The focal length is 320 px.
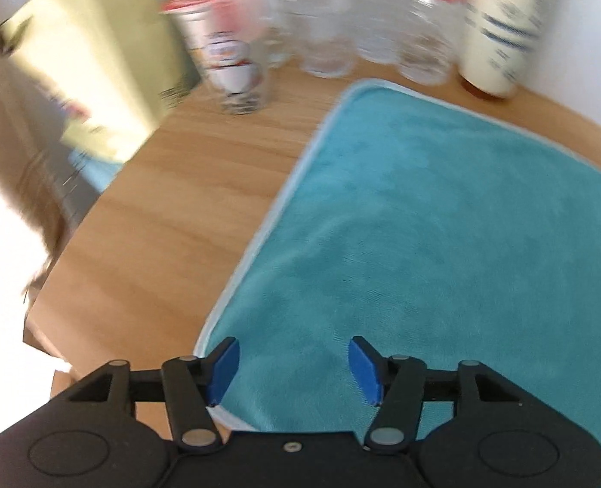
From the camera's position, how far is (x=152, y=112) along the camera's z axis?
0.358m

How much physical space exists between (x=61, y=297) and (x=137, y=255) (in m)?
0.103

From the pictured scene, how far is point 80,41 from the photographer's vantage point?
241 mm

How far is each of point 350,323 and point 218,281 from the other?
102 mm

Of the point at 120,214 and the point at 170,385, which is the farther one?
the point at 120,214

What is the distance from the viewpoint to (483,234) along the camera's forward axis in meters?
0.227

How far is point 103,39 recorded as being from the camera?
24.8 cm

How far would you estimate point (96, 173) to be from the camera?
0.507 metres

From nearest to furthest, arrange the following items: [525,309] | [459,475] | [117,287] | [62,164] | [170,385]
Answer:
[459,475], [170,385], [525,309], [117,287], [62,164]

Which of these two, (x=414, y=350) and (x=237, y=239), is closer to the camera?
(x=414, y=350)

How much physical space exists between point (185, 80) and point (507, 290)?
0.444m

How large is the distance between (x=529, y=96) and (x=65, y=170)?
0.861 metres

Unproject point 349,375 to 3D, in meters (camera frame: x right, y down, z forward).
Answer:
(0.032, 0.085, 0.194)

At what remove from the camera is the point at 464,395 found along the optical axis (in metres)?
0.069

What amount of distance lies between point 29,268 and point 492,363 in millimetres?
922

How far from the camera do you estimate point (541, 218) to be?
8.92 inches

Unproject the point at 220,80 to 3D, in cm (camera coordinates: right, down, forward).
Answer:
(-7.7, -16.0, 27.7)

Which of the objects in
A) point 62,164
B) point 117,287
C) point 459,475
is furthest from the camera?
point 62,164

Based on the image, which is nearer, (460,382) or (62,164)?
(460,382)

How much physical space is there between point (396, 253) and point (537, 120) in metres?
0.271

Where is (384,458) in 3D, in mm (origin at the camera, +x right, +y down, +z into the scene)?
(16, 41, 50)

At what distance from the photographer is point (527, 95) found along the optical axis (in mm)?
307

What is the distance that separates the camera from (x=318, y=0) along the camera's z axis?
0.277 meters
